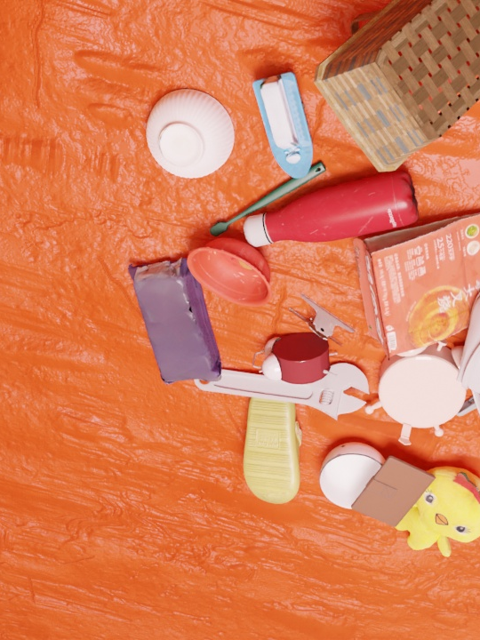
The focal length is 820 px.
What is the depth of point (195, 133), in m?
1.04
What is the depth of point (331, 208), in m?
1.07
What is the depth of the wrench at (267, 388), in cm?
125.6
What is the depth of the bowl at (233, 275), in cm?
115.1
